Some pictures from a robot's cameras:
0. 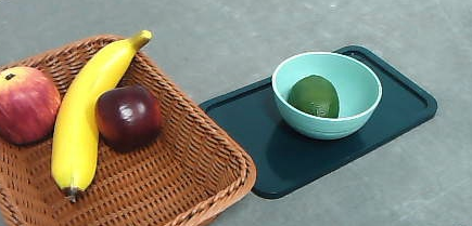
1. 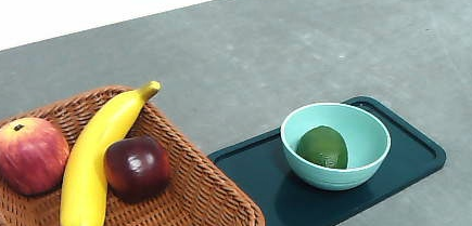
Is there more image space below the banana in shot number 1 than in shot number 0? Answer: no
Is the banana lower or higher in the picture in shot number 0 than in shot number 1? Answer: higher
